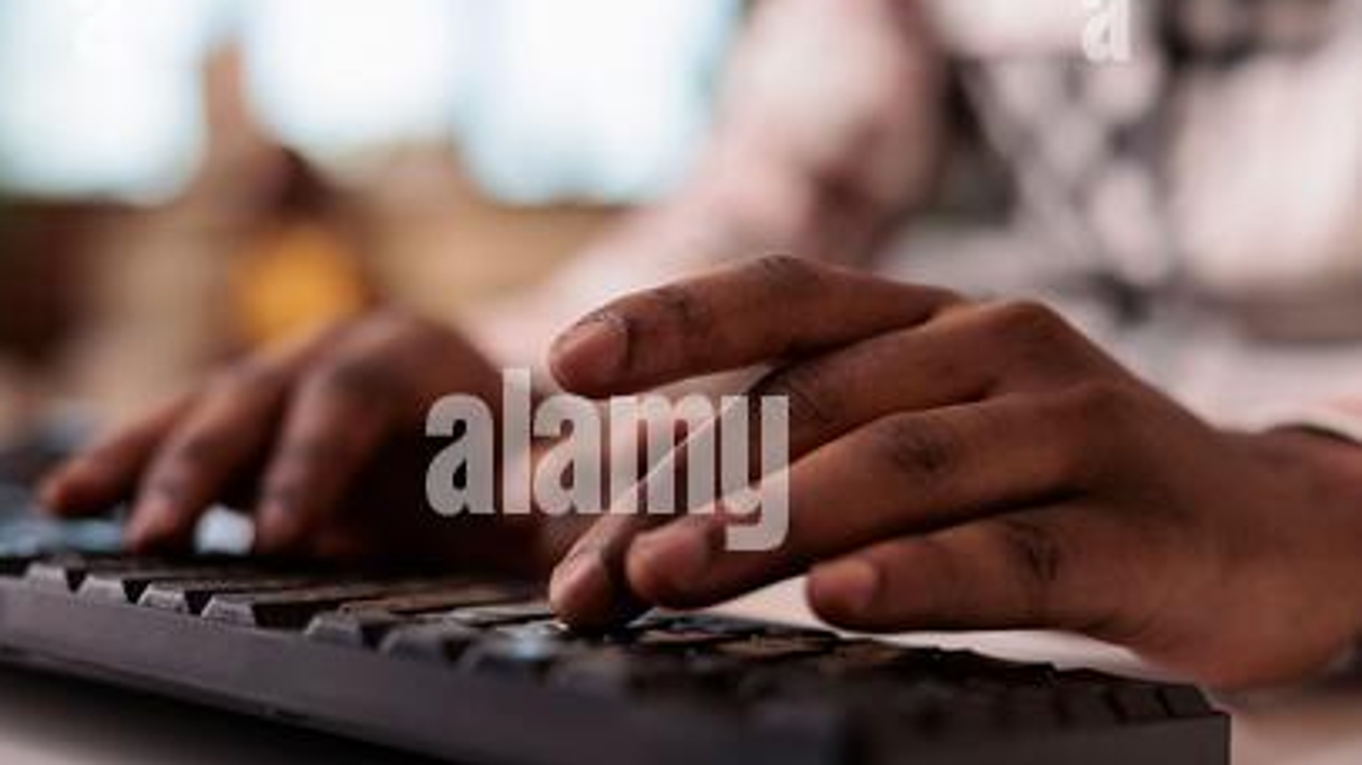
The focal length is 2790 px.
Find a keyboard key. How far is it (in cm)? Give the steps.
Location: (286, 605)
Edge pixels: (206, 615), (390, 588)
Apparent size = √((390 - 206)² + (615 - 588)²) = 186 px
Real size ≈ 2.5 cm
Distance from the camera = focal length · real size / apparent size = 2790 · 2.5 / 186 = 37.5 cm
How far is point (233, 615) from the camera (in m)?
0.378
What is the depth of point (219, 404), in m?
0.510
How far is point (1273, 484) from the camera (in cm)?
43.5
